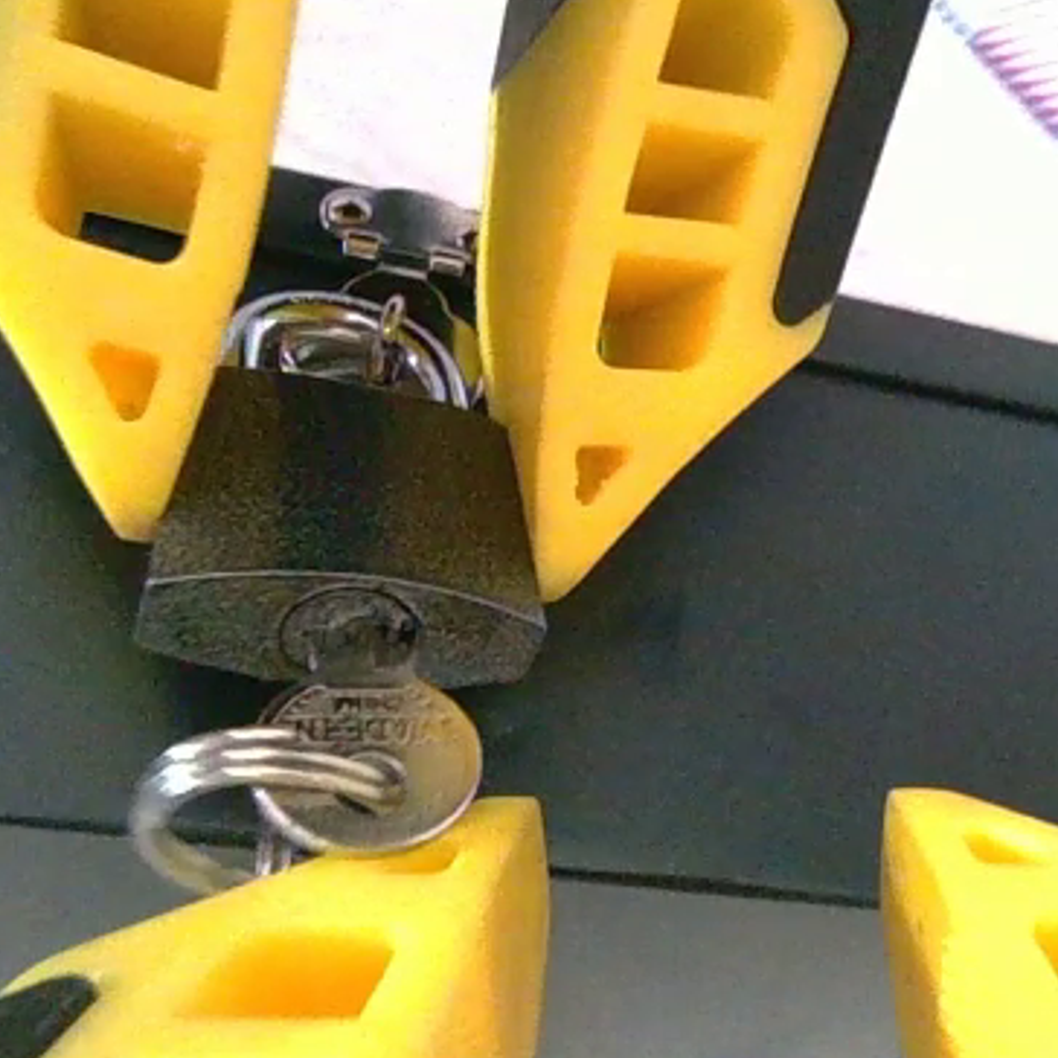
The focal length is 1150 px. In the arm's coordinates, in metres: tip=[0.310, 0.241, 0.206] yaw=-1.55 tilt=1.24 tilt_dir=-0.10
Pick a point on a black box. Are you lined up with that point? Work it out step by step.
Black box: pixel (943, 568)
Going straight down, the gripper lands at: (651, 928)
Offset right in the picture: about 0.035 m
Offset up in the picture: about 0.046 m
Picture right, in the arm's axes = (cos(yaw), sin(yaw)) = (cos(-1.55), sin(-1.55)) = (0.021, -1.000)
Picture up, in the arm's axes = (-sin(yaw), cos(yaw)) = (1.000, 0.021)
Move = offset right * picture right + offset up * picture up = 0.035 * (0.021, -1.000) + 0.046 * (1.000, 0.021) = (0.047, -0.034) m
New position = tip + move = (0.310, 0.241) + (0.047, -0.034) = (0.357, 0.207) m
Distance to move = sqrt(0.047^2 + (-0.034)^2) = 0.058 m
Lined up (within 0.02 m)? 0.058 >= 0.02, so no
